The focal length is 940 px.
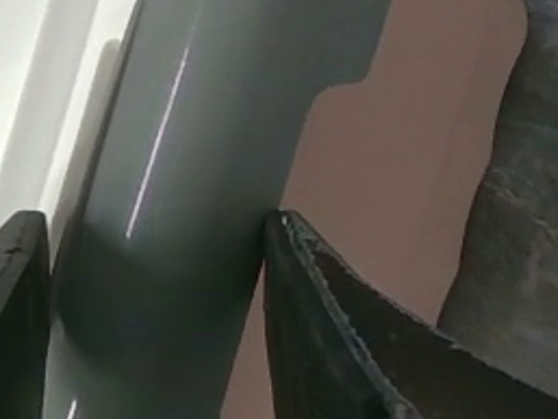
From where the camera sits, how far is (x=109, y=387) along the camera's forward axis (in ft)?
0.459

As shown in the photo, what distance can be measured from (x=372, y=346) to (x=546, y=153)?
0.622 ft

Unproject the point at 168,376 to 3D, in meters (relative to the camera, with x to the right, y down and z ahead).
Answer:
(-0.017, 0.025, 0.141)

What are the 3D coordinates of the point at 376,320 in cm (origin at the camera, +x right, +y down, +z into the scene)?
(1.0, 1.1, 10.0)

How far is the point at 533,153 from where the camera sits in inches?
10.69

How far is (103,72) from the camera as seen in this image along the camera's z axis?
0.485 ft

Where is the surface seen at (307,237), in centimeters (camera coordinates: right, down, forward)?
(0.3, 0.4, 13.0)

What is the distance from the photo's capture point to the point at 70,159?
0.481 feet

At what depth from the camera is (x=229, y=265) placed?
0.466ft

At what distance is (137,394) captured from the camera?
14.0cm

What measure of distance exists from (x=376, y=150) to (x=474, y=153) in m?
0.056

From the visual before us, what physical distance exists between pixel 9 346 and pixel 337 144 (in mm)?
100

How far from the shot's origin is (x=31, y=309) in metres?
0.112

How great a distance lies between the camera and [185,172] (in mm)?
137

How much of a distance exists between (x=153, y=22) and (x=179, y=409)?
0.059 m

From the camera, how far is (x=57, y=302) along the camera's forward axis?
0.472 ft
